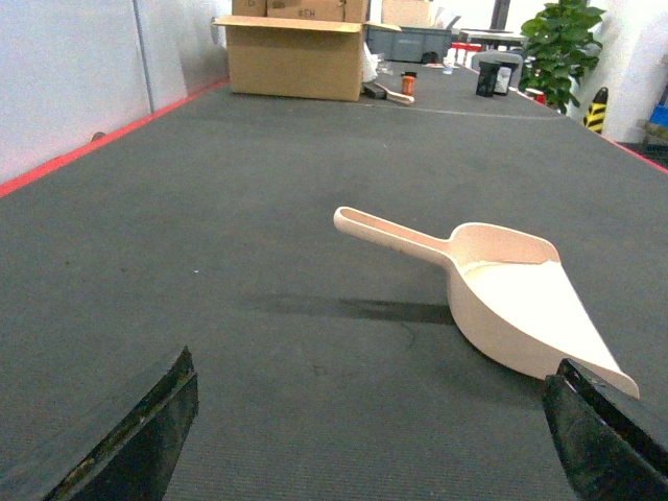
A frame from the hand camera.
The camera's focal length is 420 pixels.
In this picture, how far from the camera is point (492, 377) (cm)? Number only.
37.5
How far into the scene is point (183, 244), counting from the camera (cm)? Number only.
55.1
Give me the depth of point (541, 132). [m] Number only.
1.215
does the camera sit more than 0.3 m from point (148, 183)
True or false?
True.
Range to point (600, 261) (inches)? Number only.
22.5
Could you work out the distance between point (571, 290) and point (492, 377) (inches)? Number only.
7.5
